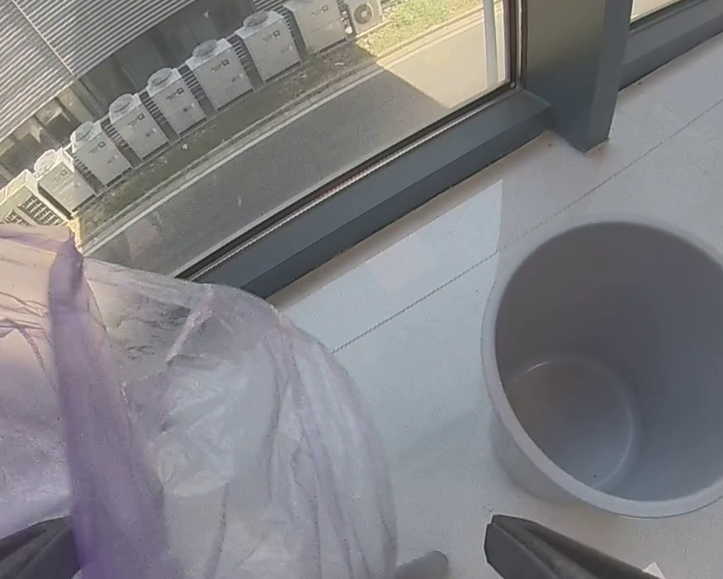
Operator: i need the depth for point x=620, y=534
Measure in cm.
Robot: 40.6 centimetres.
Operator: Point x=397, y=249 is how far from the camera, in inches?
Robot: 25.5 inches.
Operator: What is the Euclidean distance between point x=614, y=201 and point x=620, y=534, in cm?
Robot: 45.0 centimetres.
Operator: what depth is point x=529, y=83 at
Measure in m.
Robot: 0.666 metres.
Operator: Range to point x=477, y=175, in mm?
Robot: 686 millimetres.
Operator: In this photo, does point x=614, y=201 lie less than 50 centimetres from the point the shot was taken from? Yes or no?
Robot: No.
